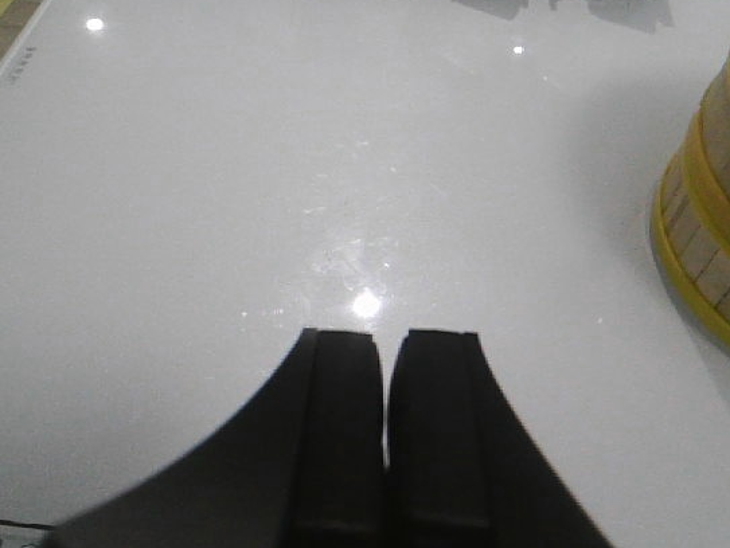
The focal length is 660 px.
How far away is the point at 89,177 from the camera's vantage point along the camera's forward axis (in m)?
0.450

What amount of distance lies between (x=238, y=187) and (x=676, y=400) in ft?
0.979

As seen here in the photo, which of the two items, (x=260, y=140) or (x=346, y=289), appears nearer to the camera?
(x=346, y=289)

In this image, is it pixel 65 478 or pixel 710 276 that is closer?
pixel 65 478

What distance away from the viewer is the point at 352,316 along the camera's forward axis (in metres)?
0.391

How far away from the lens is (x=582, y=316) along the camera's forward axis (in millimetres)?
392

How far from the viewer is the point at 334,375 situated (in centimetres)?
10.1

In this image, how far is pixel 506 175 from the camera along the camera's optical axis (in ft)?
1.493

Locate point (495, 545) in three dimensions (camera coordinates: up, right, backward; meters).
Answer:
(-0.028, 0.014, -0.071)

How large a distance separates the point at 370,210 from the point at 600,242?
151mm

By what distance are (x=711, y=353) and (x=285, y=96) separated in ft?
1.114

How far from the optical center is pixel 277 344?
380mm

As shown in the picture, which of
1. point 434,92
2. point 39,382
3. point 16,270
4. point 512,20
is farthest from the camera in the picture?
point 512,20

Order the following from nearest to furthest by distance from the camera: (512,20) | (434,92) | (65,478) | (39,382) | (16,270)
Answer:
1. (65,478)
2. (39,382)
3. (16,270)
4. (434,92)
5. (512,20)

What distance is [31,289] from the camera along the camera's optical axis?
15.75 inches

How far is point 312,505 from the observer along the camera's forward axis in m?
0.075

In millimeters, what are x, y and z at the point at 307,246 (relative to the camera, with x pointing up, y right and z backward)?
(18, -37, -419)

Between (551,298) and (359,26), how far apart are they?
295 mm

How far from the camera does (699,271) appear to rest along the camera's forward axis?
1.234 feet

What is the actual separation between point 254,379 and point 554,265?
0.641ft

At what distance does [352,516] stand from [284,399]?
0.072 ft

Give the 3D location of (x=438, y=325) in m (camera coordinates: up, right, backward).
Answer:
(-0.030, 0.043, -0.388)
